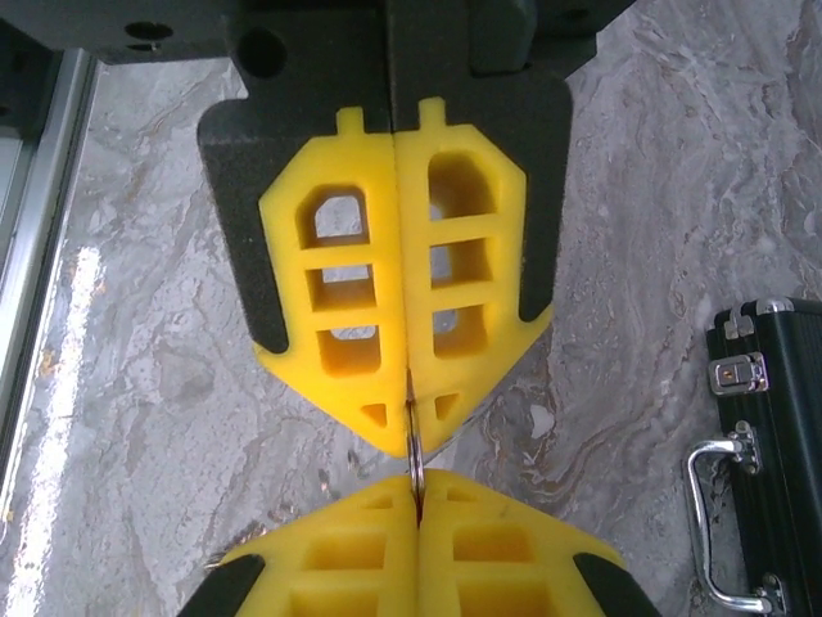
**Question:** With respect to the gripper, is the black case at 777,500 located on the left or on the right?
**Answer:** right

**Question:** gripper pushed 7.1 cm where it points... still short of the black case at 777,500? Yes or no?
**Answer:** yes

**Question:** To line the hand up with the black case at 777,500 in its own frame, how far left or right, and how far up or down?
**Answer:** right 23.3 cm / down 17.4 cm

